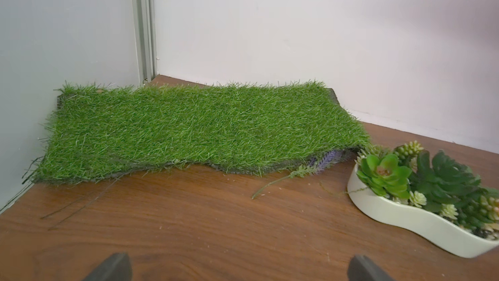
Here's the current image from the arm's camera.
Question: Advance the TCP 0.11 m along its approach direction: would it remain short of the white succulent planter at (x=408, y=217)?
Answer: yes

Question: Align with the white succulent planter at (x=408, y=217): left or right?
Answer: right

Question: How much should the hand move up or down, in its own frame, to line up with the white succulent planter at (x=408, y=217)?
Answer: down by 0.123 m

